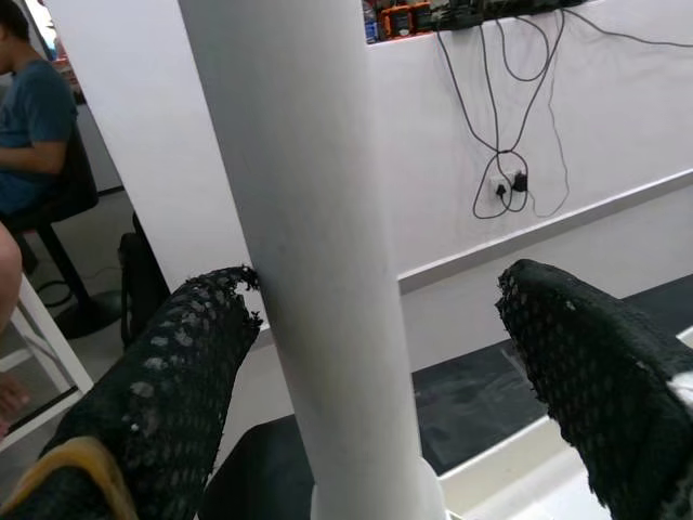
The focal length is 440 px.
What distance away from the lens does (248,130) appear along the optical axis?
84 mm

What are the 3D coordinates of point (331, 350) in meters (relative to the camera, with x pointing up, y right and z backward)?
(-0.021, -0.004, -0.101)

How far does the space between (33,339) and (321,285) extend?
1386mm

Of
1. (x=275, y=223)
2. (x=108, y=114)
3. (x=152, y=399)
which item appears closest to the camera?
(x=152, y=399)

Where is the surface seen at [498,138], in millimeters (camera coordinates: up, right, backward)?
(374, 471, -1357)

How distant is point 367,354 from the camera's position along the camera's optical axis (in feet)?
0.339

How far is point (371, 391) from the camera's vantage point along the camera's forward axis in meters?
0.107

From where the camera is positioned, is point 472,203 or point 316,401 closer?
point 316,401

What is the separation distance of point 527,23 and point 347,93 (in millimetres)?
1401

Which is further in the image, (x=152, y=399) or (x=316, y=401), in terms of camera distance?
(x=316, y=401)

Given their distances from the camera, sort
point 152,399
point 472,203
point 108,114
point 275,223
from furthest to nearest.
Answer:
point 472,203
point 108,114
point 275,223
point 152,399

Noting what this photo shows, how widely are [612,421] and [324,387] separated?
62mm

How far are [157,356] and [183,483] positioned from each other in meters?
0.019

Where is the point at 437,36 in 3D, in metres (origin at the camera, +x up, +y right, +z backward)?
(0.586, 0.240, -1.150)

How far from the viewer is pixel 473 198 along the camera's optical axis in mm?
1425

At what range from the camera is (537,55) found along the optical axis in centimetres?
128.2

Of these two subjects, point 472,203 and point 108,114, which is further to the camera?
point 472,203

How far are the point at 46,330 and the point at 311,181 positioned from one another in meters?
1.133

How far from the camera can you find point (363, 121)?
8.7cm

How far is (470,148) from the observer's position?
133.6 centimetres

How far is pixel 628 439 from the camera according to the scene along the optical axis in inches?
2.49

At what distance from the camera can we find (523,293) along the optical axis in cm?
9.0

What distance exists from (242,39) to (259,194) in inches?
1.12
